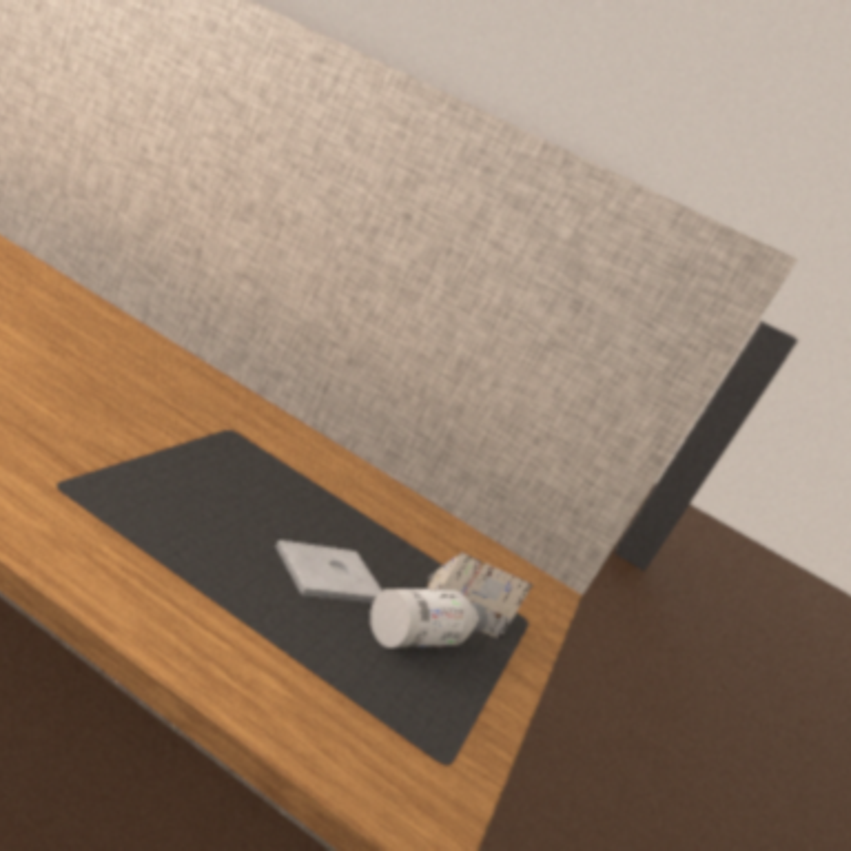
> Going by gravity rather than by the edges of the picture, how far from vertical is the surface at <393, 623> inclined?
0 degrees
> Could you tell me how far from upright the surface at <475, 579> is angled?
0 degrees
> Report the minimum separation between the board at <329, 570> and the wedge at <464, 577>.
6.7 centimetres
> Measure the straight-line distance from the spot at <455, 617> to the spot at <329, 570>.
14.4 centimetres
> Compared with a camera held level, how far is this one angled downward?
17 degrees
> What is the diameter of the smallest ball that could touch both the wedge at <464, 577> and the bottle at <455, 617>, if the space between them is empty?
1.6 centimetres
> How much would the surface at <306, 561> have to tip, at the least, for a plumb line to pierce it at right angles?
1 degree
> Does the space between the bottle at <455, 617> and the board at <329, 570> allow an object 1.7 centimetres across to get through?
yes
